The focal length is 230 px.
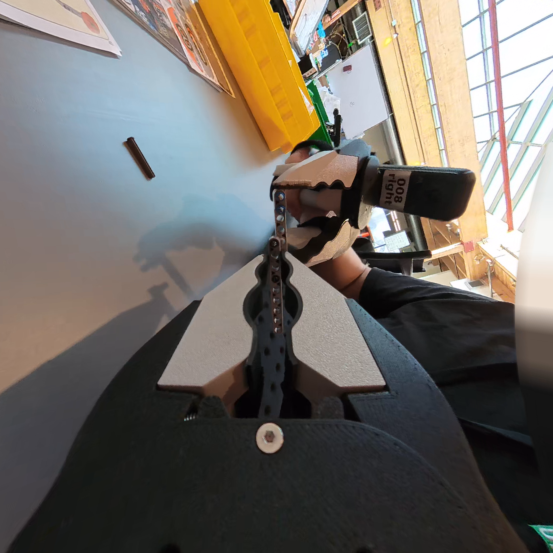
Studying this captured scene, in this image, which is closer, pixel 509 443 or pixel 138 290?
pixel 138 290

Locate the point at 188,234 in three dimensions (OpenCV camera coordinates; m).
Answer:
(-0.080, -0.038, 0.210)

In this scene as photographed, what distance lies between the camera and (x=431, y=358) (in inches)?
12.07

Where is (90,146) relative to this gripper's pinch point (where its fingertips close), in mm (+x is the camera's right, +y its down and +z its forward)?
(-124, -73, 3)

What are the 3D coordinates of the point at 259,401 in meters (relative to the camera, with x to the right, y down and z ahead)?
(-0.014, 0.104, 0.194)

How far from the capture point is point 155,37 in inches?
10.26

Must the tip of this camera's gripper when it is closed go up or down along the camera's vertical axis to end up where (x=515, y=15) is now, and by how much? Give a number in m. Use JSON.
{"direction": "up", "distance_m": 4.829}

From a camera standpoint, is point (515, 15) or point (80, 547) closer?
point (80, 547)

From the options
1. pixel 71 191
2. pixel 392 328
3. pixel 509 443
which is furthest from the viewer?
pixel 392 328

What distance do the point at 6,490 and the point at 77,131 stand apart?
187 millimetres

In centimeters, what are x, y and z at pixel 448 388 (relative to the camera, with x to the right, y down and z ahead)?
(20.7, 13.5, 27.9)

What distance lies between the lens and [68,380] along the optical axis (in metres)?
0.11

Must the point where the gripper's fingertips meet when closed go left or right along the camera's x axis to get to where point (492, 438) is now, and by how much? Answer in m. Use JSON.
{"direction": "right", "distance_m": 0.215}

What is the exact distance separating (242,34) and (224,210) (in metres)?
0.37

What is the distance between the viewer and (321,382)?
66mm

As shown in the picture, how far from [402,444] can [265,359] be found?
17.9cm

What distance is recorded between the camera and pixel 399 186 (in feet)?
0.78

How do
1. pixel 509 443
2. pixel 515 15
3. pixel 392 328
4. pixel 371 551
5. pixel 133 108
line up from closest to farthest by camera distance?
pixel 371 551 → pixel 133 108 → pixel 509 443 → pixel 392 328 → pixel 515 15

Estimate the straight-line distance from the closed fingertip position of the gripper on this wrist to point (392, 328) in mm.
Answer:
295

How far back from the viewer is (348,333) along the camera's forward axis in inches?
3.15

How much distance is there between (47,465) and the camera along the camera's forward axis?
9.7 centimetres

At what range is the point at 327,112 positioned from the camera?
1.59 metres

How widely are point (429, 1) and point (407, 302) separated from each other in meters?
6.66

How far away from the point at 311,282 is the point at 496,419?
11.48 inches

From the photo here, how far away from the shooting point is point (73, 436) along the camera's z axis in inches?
4.17

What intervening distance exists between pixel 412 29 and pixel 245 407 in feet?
25.05

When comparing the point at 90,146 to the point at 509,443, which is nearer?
the point at 90,146
